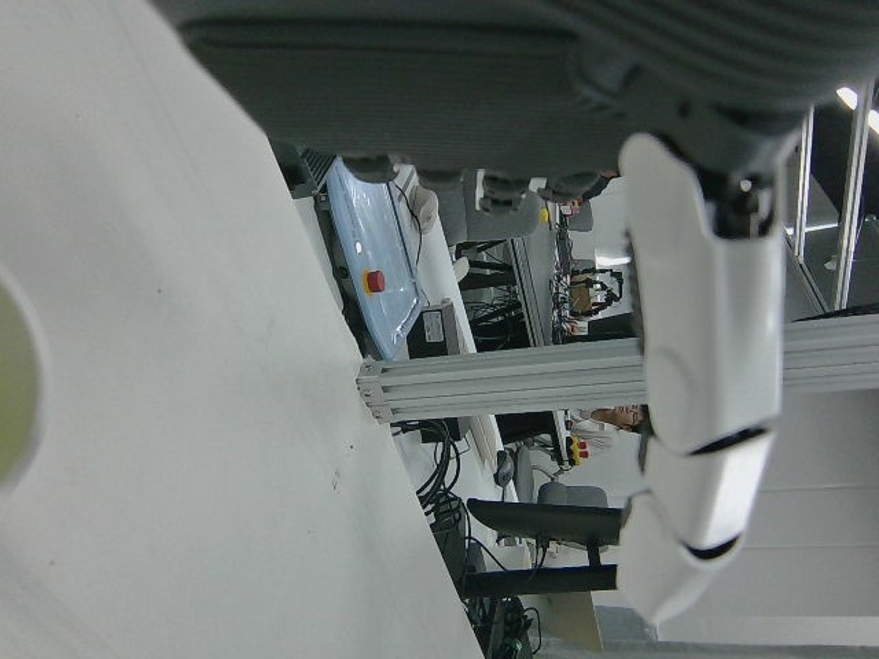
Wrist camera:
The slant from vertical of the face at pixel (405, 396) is 4°.
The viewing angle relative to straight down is 73°.
